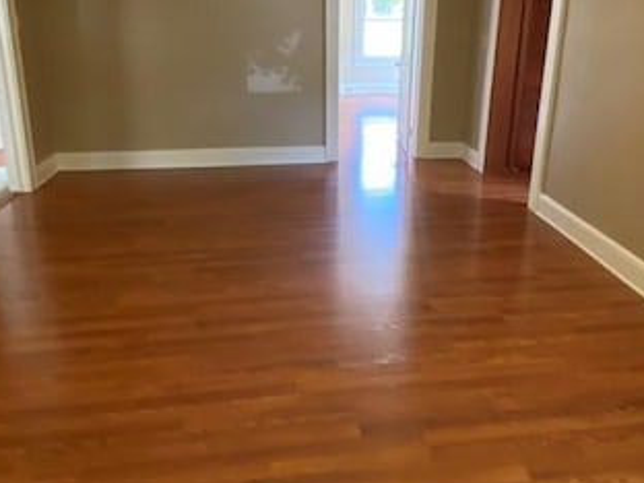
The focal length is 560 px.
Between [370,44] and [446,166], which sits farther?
[370,44]

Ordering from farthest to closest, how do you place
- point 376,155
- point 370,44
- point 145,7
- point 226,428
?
point 370,44 → point 376,155 → point 145,7 → point 226,428

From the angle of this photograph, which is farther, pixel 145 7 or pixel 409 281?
pixel 145 7

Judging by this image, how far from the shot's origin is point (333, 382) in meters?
2.31

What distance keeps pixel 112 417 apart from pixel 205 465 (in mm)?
432

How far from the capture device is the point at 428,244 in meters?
3.49

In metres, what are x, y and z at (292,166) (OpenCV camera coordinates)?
(-0.26, -0.71, 4.99)

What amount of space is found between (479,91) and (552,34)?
1358 mm

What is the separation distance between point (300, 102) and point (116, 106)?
1563 mm

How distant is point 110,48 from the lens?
14.7ft

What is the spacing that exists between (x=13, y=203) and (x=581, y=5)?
161 inches

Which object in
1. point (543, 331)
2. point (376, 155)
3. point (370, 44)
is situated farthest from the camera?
point (370, 44)

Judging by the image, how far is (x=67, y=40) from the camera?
4405mm

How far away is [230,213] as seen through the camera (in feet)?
13.0

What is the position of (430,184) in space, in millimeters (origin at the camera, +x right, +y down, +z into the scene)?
(888, -493, 4540)

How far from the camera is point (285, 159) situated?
5071 millimetres

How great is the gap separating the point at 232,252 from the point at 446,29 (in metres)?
2.87

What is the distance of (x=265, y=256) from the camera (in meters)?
3.32

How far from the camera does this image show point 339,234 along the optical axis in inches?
142

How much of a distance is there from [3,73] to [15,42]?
24cm

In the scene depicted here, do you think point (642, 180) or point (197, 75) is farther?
point (197, 75)

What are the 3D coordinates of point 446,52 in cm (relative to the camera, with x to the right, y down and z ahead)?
(113, -172, 481)

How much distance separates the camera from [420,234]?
3629 mm
